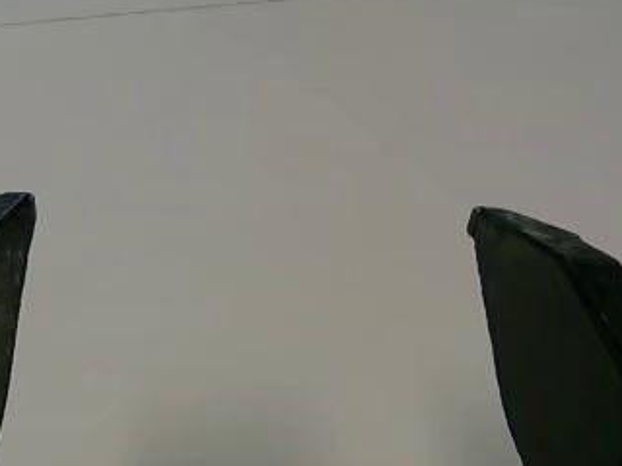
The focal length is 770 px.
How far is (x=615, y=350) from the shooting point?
0.092 meters

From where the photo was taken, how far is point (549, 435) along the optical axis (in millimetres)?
105

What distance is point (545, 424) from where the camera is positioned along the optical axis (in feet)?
0.349

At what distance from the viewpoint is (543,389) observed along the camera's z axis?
0.107m

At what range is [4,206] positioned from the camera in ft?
0.340

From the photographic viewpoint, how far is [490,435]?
18.8cm

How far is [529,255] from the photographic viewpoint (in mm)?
111
